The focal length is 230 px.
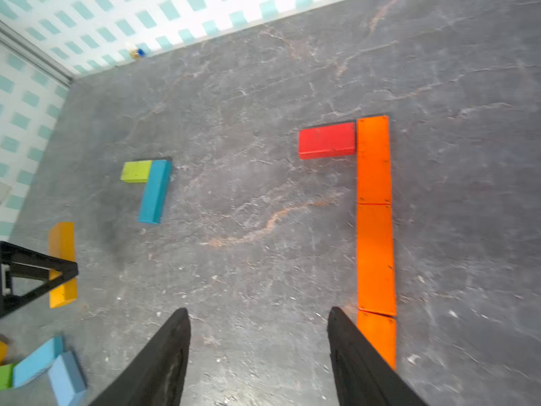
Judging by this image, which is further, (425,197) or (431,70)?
(431,70)

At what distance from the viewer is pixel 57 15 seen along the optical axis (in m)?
0.437

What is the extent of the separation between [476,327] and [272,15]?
0.471 meters

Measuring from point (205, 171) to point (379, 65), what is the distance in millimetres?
255

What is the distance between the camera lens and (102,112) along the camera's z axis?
0.458m

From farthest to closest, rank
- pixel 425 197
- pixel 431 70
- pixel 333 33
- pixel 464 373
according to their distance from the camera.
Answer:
pixel 333 33 → pixel 431 70 → pixel 425 197 → pixel 464 373

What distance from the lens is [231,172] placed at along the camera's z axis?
30.5 centimetres

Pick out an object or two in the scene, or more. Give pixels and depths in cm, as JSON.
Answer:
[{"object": "red wooden block", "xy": [326, 140], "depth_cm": 25.5}]

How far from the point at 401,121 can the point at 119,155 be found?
1.456ft

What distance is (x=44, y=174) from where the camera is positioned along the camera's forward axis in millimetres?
474

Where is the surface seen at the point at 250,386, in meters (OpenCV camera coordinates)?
(-0.020, 0.169, 0.228)

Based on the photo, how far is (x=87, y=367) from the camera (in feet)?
0.987

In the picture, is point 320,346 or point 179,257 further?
point 179,257

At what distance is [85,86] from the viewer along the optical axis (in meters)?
0.516

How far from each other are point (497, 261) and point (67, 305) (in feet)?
1.758

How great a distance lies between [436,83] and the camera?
0.247m

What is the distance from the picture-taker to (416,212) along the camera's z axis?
8.72 inches

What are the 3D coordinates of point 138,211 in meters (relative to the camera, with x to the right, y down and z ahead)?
(-0.208, 0.013, 0.345)
